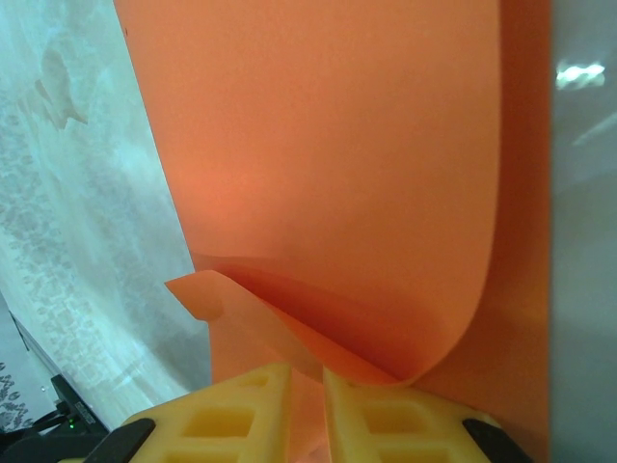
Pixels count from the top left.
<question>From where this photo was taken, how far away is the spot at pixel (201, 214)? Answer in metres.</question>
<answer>Roughly 0.101m.</answer>
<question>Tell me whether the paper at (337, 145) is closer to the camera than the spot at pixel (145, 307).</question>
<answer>Yes.</answer>
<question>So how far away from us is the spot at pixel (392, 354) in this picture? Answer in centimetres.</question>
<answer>Roughly 7.3cm.</answer>
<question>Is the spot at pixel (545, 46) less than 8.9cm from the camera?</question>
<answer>Yes.</answer>
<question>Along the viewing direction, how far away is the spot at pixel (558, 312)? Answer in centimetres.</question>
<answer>Roughly 5.0cm.</answer>
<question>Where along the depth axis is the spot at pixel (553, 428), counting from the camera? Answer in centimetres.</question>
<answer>Roughly 5.6cm.</answer>
